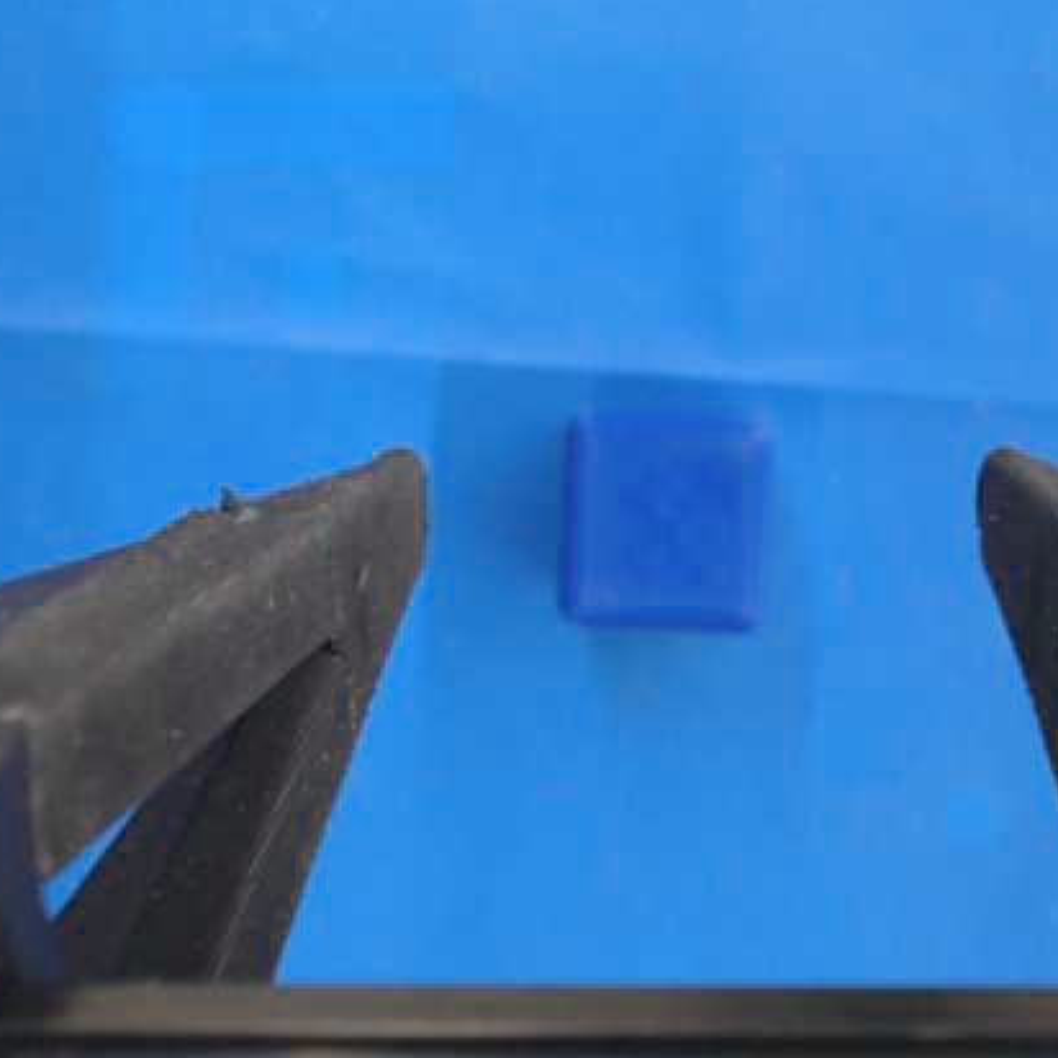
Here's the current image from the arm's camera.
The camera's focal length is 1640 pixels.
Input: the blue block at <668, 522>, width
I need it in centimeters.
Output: About 3.7cm.
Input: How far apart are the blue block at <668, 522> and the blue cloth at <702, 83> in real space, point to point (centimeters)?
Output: ~9.6cm
